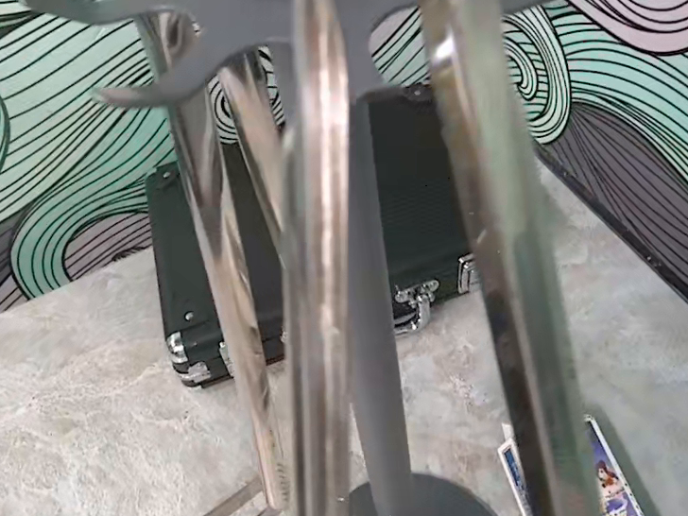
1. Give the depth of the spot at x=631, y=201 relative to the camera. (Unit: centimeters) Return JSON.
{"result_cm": 58.4}
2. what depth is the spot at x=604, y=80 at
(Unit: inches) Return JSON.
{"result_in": 22.1}
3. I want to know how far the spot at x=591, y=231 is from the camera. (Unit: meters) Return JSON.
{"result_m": 0.600}
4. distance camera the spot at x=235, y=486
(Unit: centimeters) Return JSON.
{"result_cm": 49.1}
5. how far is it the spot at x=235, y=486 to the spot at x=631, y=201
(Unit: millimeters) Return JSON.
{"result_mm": 408}
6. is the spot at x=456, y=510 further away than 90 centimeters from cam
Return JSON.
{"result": false}
